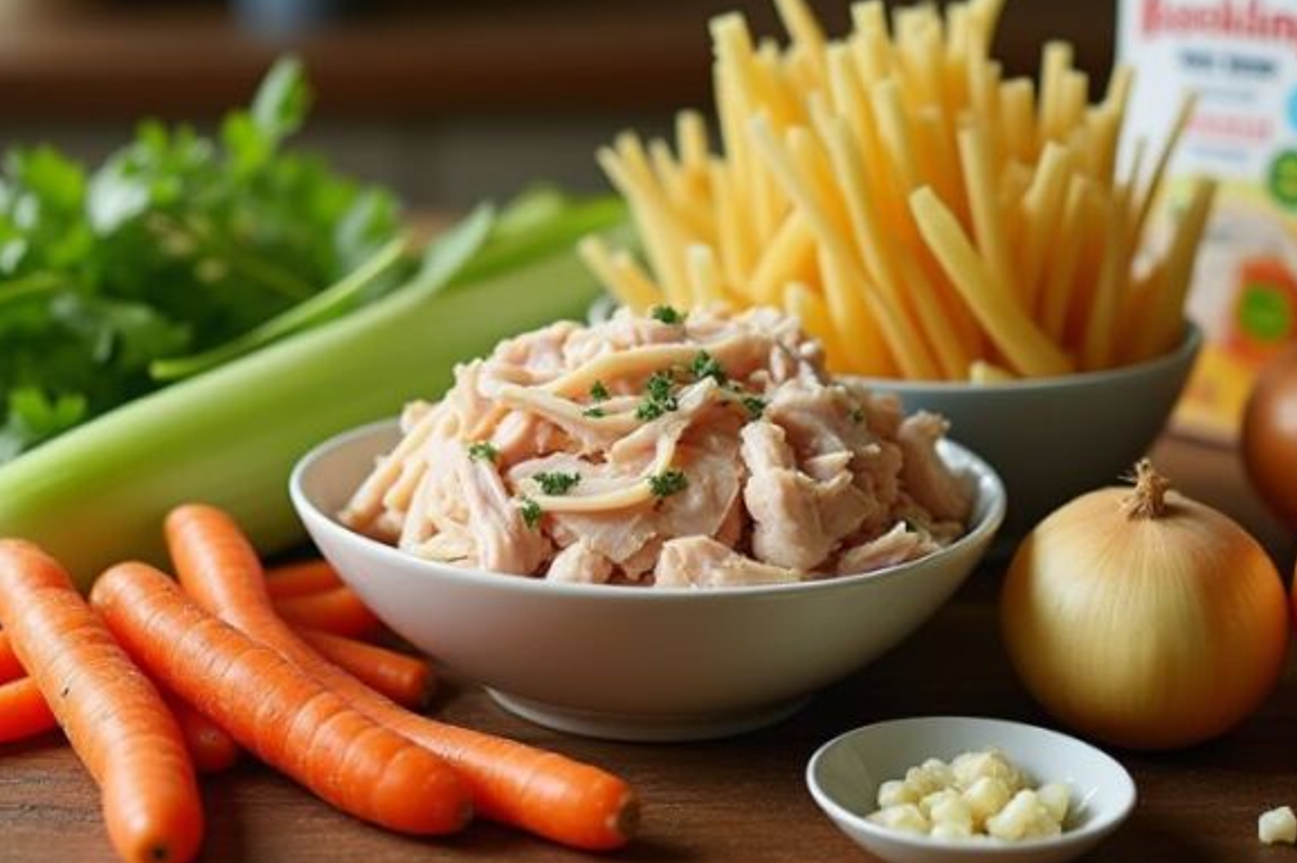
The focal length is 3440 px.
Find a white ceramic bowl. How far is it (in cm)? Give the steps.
Location: (632, 630)
Edge pixels: (333, 567), (913, 630)
Span in pixels = sqrt((913 - 333)^2 + (630 - 567)^2) = 583 px
Real span ≈ 15.4 cm
Distance = focal length * real span / span in pixels = 3440 * 15.4 / 583 = 90.9 cm
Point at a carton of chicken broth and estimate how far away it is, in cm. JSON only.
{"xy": [1295, 77], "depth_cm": 114.3}
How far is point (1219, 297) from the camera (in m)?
1.186
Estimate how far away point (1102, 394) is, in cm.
103.9
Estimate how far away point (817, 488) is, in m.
0.912
